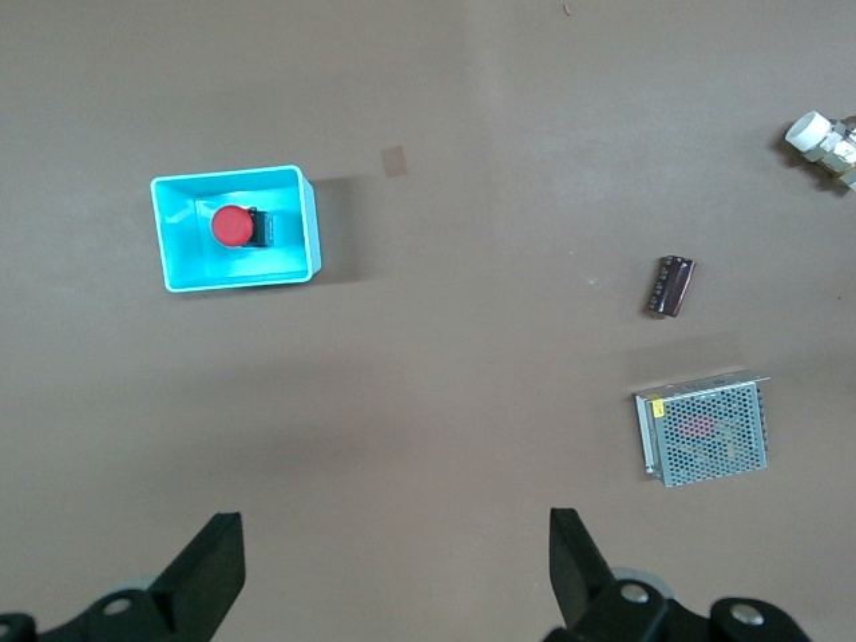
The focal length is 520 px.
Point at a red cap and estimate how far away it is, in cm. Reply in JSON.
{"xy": [233, 221], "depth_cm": 47.7}
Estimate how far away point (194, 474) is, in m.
0.596
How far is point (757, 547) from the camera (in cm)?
59.7
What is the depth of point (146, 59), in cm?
53.5
